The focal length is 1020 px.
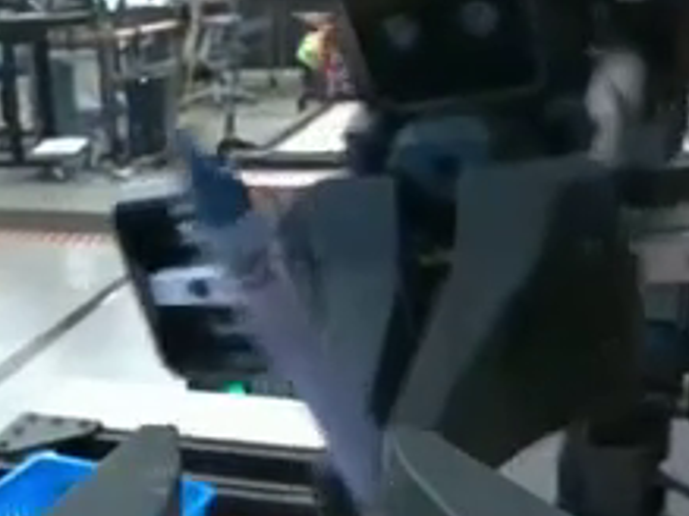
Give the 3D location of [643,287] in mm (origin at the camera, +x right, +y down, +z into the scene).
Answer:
(59, 6, 216)

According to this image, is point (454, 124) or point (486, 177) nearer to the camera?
point (486, 177)

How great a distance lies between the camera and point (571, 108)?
0.233 m

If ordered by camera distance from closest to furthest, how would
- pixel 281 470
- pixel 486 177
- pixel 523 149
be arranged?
pixel 486 177 → pixel 523 149 → pixel 281 470

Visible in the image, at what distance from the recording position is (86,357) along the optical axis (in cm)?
317.7

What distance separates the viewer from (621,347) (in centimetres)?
21.7

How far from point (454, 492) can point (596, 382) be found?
13.7 centimetres

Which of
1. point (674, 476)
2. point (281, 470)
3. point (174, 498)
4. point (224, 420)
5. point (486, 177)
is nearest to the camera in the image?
point (174, 498)

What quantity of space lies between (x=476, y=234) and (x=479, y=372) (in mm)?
32

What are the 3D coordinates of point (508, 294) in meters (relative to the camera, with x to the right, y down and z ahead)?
(0.030, 0.007, 0.196)

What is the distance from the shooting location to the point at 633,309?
215 millimetres

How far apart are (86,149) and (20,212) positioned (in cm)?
83.2

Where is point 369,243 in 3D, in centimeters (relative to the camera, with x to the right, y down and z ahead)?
(0.5, -0.3, 21.8)

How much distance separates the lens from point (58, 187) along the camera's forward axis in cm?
531.5

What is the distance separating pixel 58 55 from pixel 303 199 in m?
5.738

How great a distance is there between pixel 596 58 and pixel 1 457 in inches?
19.85

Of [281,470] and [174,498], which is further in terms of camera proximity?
[281,470]

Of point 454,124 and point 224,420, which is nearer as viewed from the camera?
point 454,124

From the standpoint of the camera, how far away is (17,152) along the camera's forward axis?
5587 mm

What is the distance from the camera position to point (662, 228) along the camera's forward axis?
0.223m

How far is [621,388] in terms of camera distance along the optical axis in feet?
0.727

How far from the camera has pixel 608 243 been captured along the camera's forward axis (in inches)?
8.24

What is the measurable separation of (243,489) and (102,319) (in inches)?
119.82
